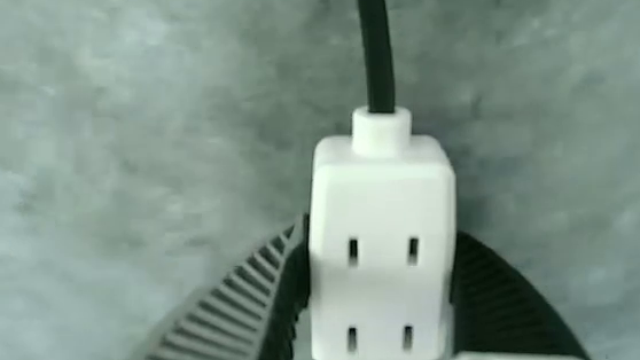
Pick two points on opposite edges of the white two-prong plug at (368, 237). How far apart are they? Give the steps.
Physical size ≈ 2.7 cm
Opposite edges: (310, 237), (454, 237)
Size in pixels = 454 - 310 = 144 px
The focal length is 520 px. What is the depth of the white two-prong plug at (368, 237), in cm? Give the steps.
Depth = focal length × physical size / size in pixels = 520 × 2.7 / 144 = 9.8 cm
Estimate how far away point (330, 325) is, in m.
0.102
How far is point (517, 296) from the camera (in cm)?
9.2
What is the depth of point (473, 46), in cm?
10.0
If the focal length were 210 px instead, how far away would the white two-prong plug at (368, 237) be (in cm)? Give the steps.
Depth = focal length × physical size / size in pixels = 210 × 2.7 / 144 = 3.9 cm
